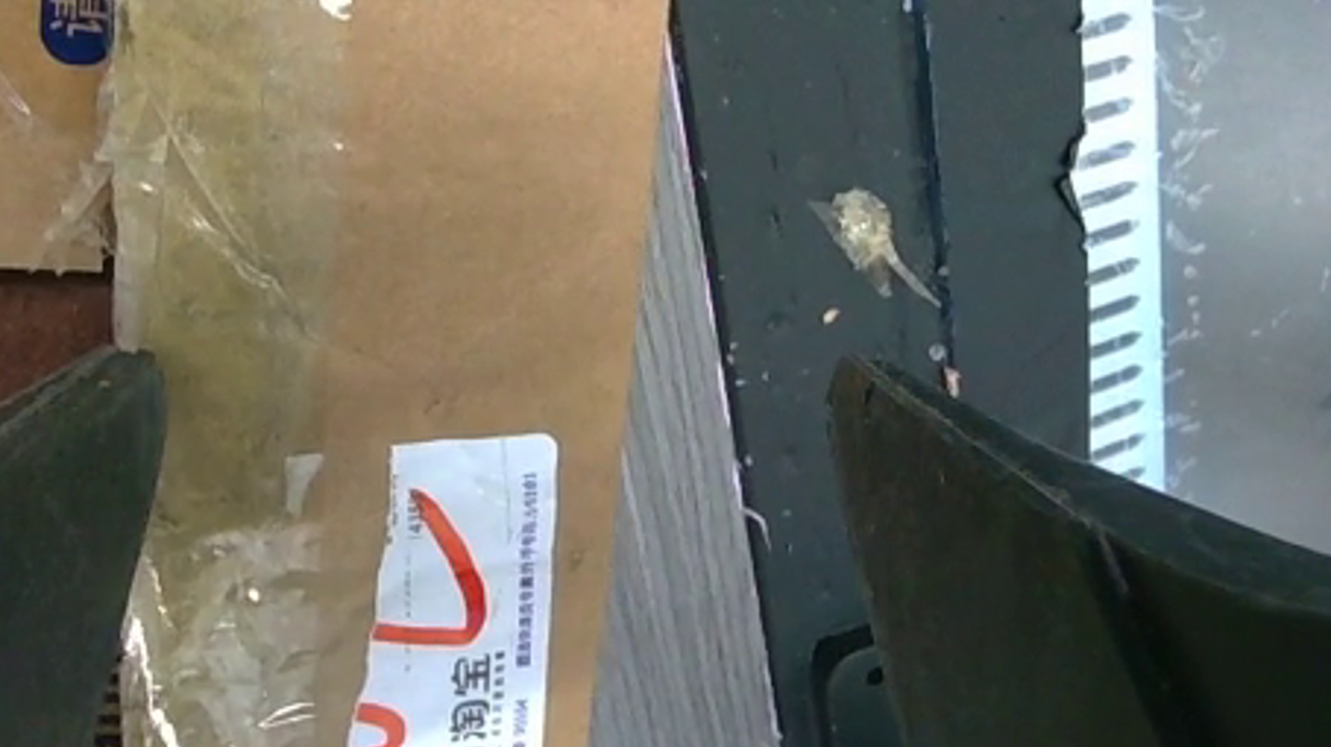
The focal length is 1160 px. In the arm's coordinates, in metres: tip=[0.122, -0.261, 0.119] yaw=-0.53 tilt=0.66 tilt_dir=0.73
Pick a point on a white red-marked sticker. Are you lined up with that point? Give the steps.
White red-marked sticker: at (450, 713)
Spot straight below the gripper: (477, 347)
Offset right in the picture ≈ -0.005 m
Offset up in the picture ≈ -0.059 m
Picture right, in the arm's axes = (cos(yaw), sin(yaw)) = (cos(-0.53), sin(-0.53)) = (0.863, -0.506)
Picture up, in the arm's axes = (-sin(yaw), cos(yaw)) = (0.506, 0.863)
Move = offset right · picture right + offset up · picture up = -0.005 · (0.863, -0.506) + (-0.059) · (0.506, 0.863) = (-0.034, -0.048) m
New position = tip + move = (0.122, -0.261) + (-0.034, -0.048) = (0.088, -0.309) m
Length of the move = √((-0.034)² + (-0.048)²) = 0.059 m
Lined up (within 0.02 m)? 0.059 ≥ 0.02, so no
